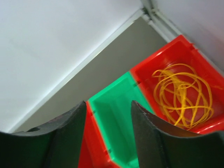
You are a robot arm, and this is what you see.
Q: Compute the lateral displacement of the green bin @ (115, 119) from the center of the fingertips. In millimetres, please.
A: Measured sideways from the fingers, the position of the green bin @ (115, 119) is 14 mm to the right.
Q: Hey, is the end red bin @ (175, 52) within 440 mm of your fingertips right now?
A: Yes.
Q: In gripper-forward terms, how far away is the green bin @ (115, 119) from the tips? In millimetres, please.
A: For the fingertips to be even with the green bin @ (115, 119), the arm must advance 85 mm.
